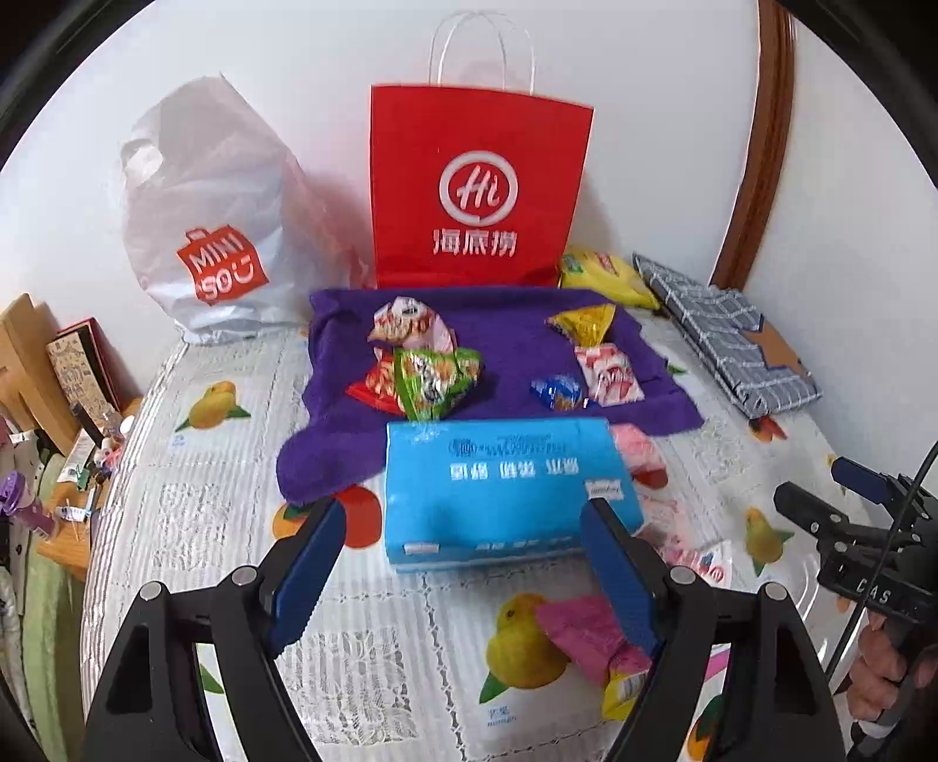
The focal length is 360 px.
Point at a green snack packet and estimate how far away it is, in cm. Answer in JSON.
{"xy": [431, 382], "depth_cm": 28.4}
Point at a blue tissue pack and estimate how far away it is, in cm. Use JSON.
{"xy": [470, 490], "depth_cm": 19.7}
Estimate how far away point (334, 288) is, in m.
0.368
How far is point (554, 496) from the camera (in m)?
0.199
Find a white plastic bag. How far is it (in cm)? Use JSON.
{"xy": [229, 242], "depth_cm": 27.5}
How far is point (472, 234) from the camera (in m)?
0.371
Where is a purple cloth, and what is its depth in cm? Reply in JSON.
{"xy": [496, 321], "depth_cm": 41.7}
